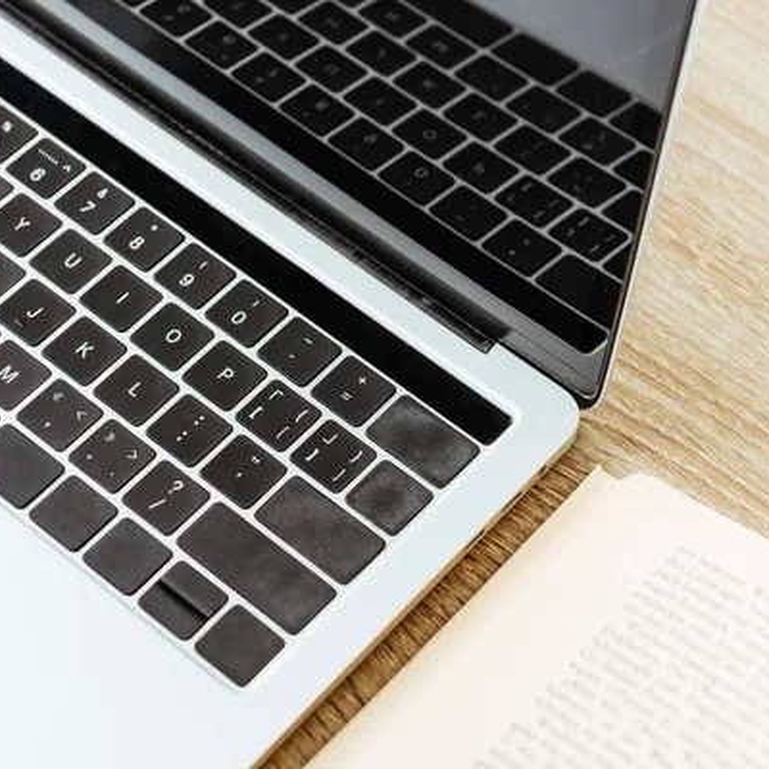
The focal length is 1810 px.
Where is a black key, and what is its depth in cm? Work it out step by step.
Pixel: (256, 570)
Endpoints: (193, 523), (314, 616)
Size in the image = √((314 − 193)² + (616 − 523)²) = 153 px
Real size ≈ 4.0 cm
Depth = focal length × real size ÷ size in the image = 1810 × 4.0 ÷ 153 = 47.3 cm
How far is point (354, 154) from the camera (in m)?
0.510
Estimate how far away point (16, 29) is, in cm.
56.9
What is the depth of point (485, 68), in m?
0.470
